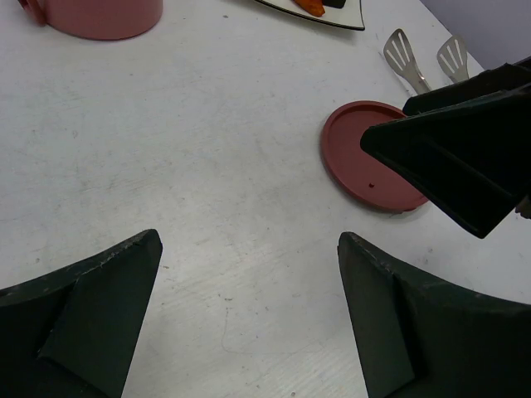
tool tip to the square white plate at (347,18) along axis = 418 millimeters
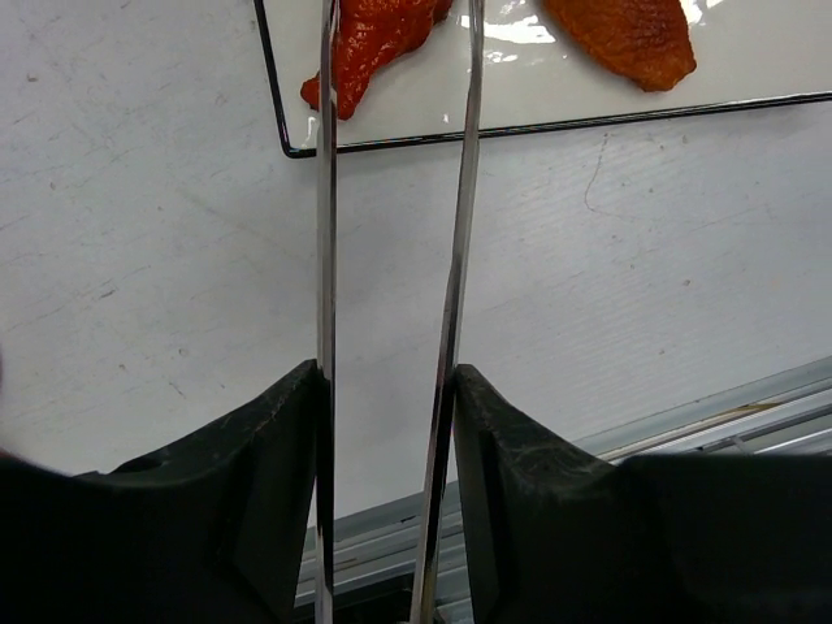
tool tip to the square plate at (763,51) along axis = 113 millimeters
